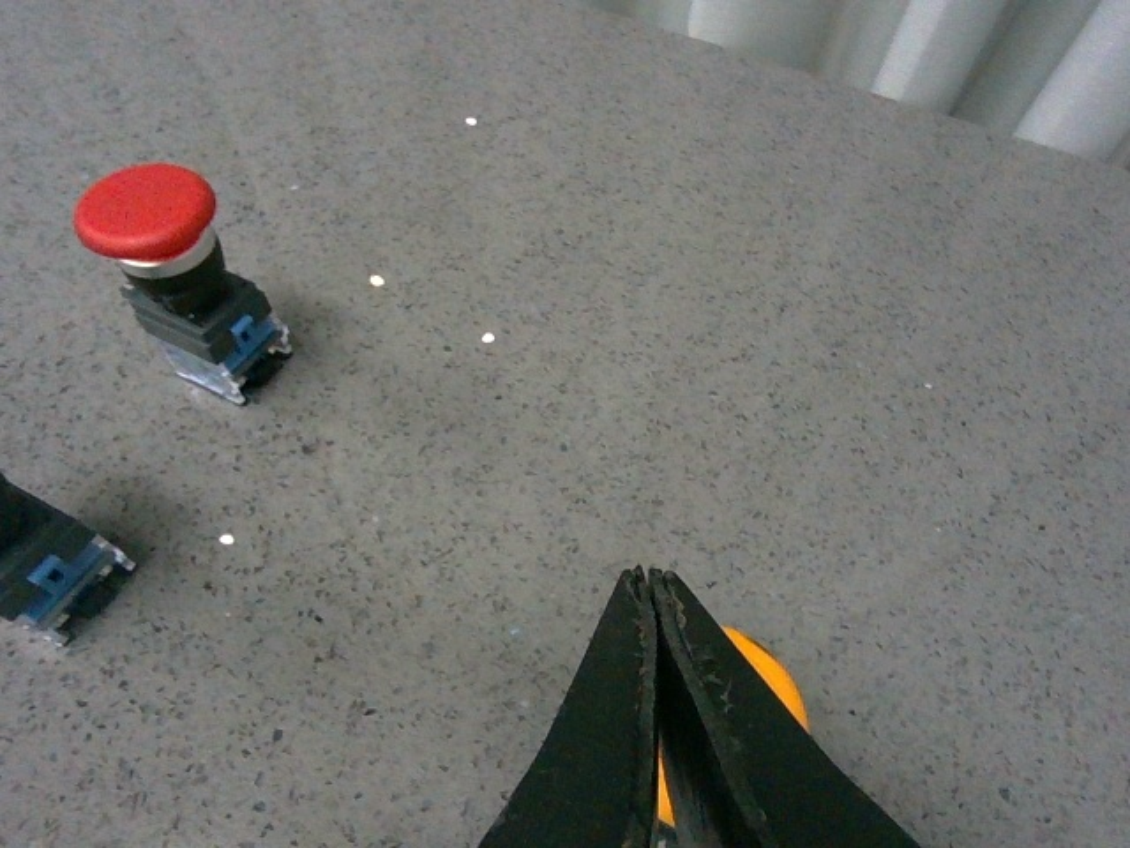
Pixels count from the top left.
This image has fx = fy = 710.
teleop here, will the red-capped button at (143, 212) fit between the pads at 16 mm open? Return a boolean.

False

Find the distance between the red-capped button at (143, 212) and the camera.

201 mm.

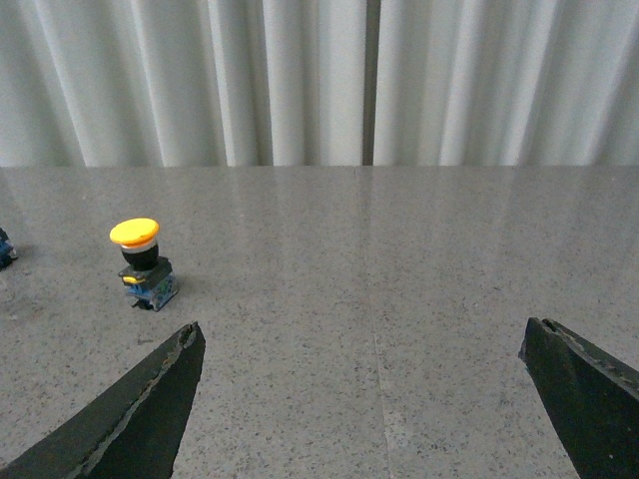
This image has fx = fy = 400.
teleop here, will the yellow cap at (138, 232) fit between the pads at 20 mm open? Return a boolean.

False

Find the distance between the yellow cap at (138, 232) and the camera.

326 mm.

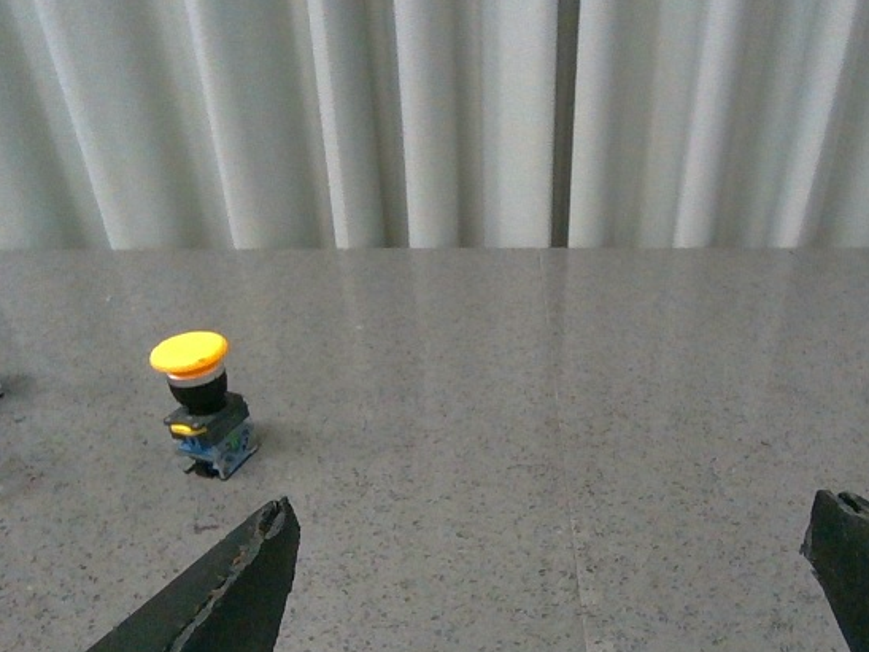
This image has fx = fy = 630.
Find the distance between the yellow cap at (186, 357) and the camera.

323 mm.

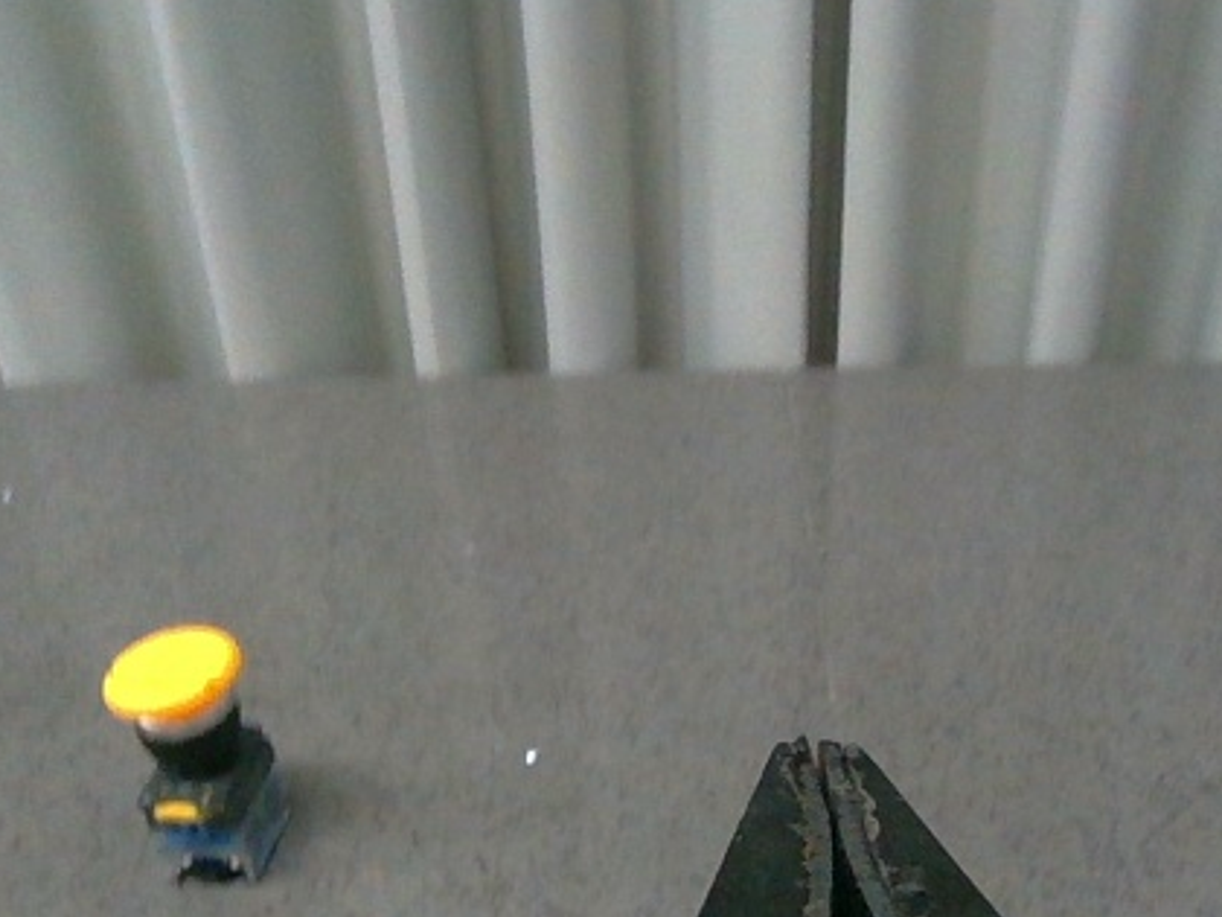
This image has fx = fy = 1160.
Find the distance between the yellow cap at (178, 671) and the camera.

336 mm.

